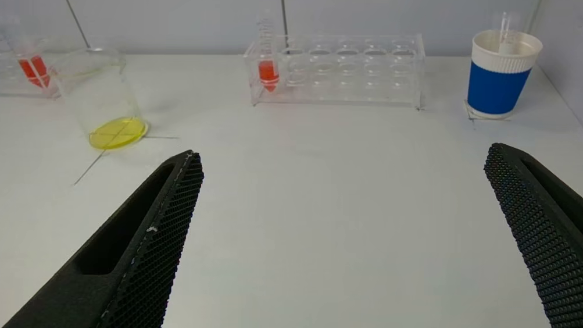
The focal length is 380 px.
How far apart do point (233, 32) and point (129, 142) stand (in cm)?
30.3

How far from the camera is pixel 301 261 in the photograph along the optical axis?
33.2 centimetres

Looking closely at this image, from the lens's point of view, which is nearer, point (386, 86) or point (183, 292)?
point (183, 292)

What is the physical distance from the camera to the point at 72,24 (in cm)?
74.3

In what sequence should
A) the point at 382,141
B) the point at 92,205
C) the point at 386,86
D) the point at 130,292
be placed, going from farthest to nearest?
the point at 386,86 → the point at 382,141 → the point at 92,205 → the point at 130,292

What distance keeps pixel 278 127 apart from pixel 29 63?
1.308ft

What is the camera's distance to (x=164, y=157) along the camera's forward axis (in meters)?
0.471

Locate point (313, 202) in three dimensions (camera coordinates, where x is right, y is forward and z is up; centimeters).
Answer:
(2.3, 38.7, -4.0)

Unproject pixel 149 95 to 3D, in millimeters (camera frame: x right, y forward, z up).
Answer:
(-218, 600, 105)

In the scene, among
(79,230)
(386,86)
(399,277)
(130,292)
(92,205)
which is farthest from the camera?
(386,86)

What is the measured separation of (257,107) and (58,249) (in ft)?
0.962

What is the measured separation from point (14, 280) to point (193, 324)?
0.588ft

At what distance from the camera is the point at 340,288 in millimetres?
307

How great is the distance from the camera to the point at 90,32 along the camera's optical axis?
2.451 ft

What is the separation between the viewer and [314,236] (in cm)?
35.1

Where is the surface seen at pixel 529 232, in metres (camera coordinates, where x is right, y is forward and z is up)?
(0.063, 0.095, -0.018)

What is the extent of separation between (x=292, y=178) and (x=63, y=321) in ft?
1.158

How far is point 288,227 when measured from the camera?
0.365 meters

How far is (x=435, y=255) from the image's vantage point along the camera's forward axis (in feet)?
1.055

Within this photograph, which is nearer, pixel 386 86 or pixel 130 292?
pixel 130 292

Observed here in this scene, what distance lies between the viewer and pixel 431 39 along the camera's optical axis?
0.634 meters

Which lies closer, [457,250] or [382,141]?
[457,250]
